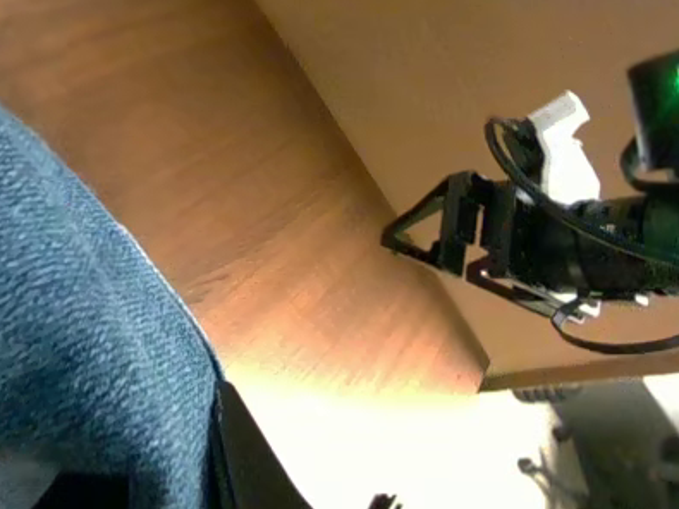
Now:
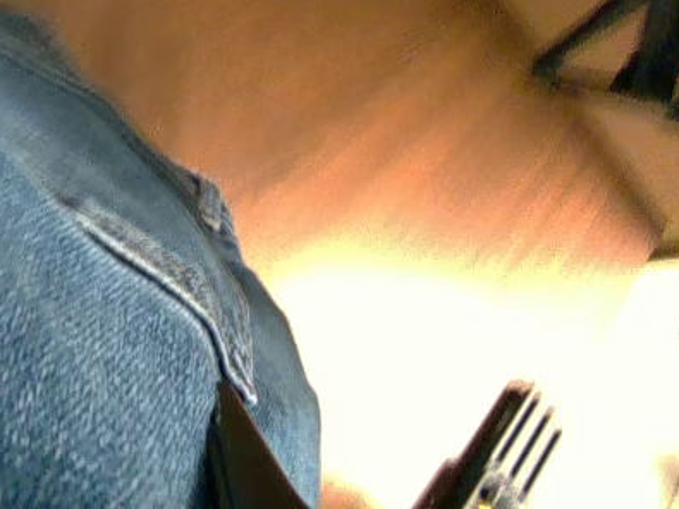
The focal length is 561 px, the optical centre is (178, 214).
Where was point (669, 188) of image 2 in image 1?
[489, 333]
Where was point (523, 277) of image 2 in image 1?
[384, 401]
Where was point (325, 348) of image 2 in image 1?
hidden
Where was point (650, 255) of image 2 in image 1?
[479, 386]
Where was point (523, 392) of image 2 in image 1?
[386, 504]
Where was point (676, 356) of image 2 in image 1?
[512, 491]
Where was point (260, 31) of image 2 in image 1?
[184, 180]
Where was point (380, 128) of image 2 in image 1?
[275, 266]
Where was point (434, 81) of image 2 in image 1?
[316, 233]
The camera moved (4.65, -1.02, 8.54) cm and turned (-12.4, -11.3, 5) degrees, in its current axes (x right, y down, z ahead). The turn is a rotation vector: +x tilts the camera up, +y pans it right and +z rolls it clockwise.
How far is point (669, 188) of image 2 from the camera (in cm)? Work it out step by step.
Match in image 1: (489, 333)
Lens distortion: too large to triangulate
Depth ≈ 68.7 cm
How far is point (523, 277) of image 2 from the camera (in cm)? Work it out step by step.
Match in image 1: (384, 401)
Lens distortion: small
Without the rotation = (384, 401) rotated by (12.4, 11.3, -5) degrees = (520, 261)
Shift in y = 261 − 277 = -16 px
Pixels from centre = 261 − 214 = 47 px
Depth = (focal length × move down − pixels from centre × move ahead) ÷ shift = (561 × (-1.02) − 47 × 8.54) ÷ (-16) = (-572.22 − 401.38) ÷ (-16) = -973.6 ÷ (-16) = 60.9 cm
